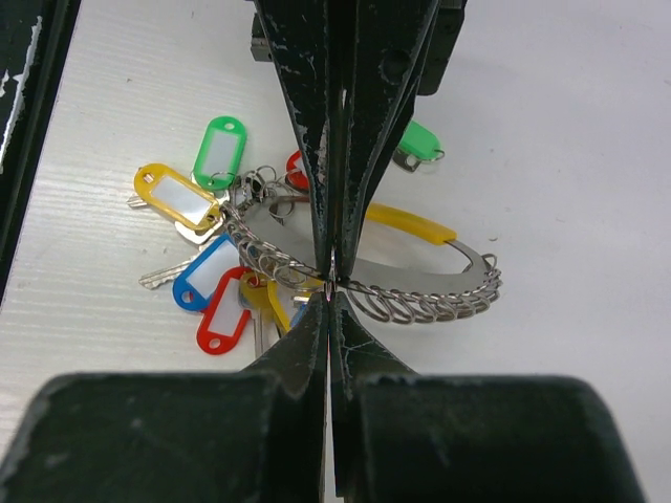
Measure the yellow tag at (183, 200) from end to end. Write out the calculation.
Physical size ≈ 4.9 cm
Edges: (137, 172), (216, 221)
Size in pixels = √((216 - 137)² + (221 - 172)²) = 93 px
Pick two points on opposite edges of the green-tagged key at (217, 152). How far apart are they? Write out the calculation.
Physical size ≈ 2.2 cm
Edges: (200, 147), (239, 160)
Size in pixels = √((239 - 200)² + (160 - 147)²) = 41 px
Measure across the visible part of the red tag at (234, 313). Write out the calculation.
Physical size ≈ 2.1 cm
Edges: (211, 303), (248, 320)
Size in pixels = √((248 - 211)² + (320 - 303)²) = 41 px
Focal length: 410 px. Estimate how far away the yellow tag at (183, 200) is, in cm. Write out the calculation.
Distance = focal length × physical size / size in pixels = 410 × 4.9 / 93 = 21.6 cm
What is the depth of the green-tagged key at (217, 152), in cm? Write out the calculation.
Distance = focal length × physical size / size in pixels = 410 × 2.2 / 41 = 22.0 cm
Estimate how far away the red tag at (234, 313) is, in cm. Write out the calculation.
Distance = focal length × physical size / size in pixels = 410 × 2.1 / 41 = 21.0 cm
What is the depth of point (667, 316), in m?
0.30
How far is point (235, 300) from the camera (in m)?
0.21
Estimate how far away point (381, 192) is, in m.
0.26
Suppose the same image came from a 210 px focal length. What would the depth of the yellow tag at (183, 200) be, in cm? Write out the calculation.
Distance = focal length × physical size / size in pixels = 210 × 4.9 / 93 = 11.1 cm
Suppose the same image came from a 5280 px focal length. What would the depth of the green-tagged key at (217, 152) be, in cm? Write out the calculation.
Distance = focal length × physical size / size in pixels = 5280 × 2.2 / 41 = 283.3 cm
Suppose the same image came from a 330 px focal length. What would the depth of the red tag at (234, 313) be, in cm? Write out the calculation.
Distance = focal length × physical size / size in pixels = 330 × 2.1 / 41 = 16.9 cm
